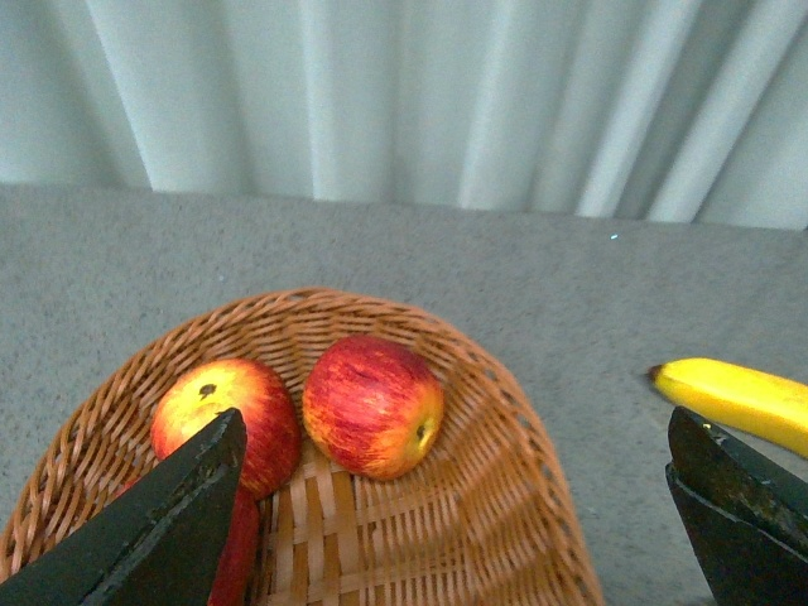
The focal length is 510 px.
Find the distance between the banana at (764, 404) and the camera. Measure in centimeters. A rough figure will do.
31 centimeters

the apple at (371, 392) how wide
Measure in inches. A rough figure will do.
3 inches

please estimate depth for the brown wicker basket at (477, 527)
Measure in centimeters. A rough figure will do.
26 centimeters

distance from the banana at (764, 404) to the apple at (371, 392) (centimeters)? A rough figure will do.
25 centimeters

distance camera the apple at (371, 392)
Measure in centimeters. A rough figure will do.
24 centimeters

